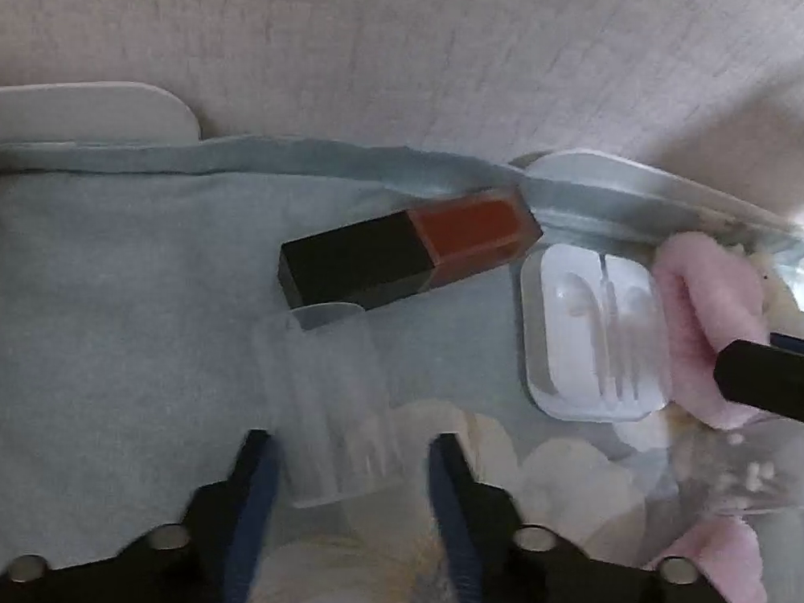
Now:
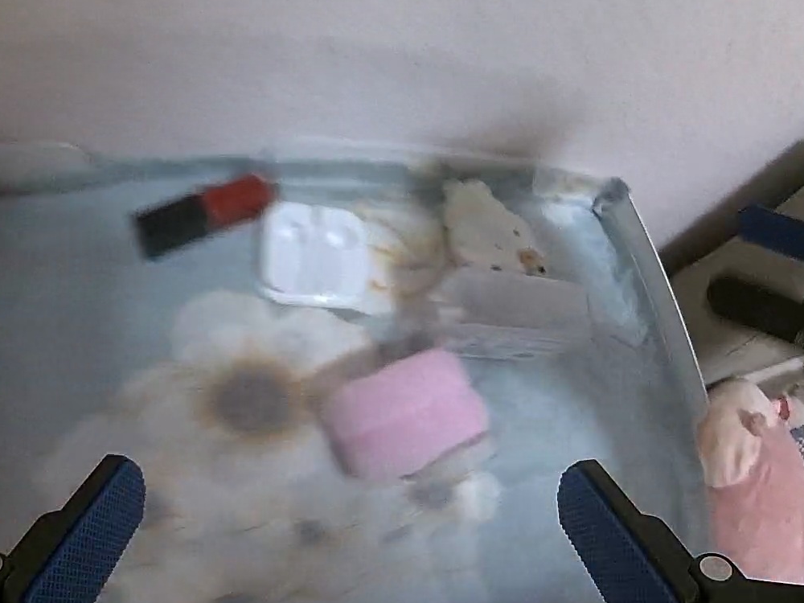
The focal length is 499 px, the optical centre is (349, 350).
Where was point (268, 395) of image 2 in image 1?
hidden
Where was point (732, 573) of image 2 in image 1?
on the gripper
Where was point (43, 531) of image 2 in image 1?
on the gripper
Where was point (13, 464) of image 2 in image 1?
out of view
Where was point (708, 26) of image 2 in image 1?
out of view
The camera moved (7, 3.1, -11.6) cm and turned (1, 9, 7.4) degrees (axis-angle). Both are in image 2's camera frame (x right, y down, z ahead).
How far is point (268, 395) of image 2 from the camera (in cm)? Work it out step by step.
Match in image 1: hidden, so can't triangulate
Depth ≈ 24.6 cm
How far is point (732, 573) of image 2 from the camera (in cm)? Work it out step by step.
Match in image 1: it moves with the camera, so can't triangulate
Depth ≈ 6.0 cm
